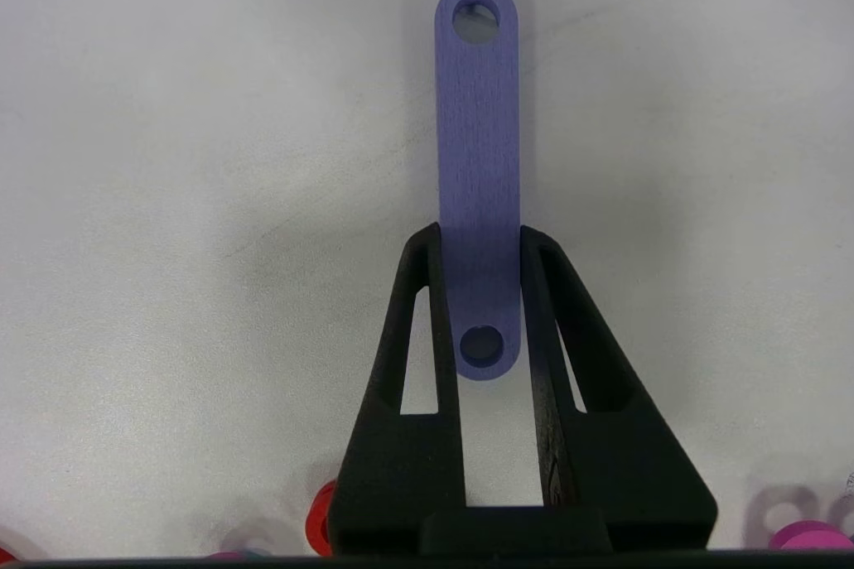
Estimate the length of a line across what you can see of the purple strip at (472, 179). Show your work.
Real size ~ 1.7 cm
Edges: (439, 180), (519, 178)
Size in pixels = sqrt((519 - 439)**2 + (180 - 178)**2) = 80 px
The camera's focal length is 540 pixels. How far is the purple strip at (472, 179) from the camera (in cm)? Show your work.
Distance from the camera = focal length * real size / size in pixels = 540 * 1.7 / 80 = 11.5 cm
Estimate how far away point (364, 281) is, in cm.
12.8
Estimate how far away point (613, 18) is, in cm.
11.9
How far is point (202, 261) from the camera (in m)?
0.13
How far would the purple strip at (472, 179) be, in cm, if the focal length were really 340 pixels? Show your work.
Distance from the camera = focal length * real size / size in pixels = 340 * 1.7 / 80 = 7.2 cm
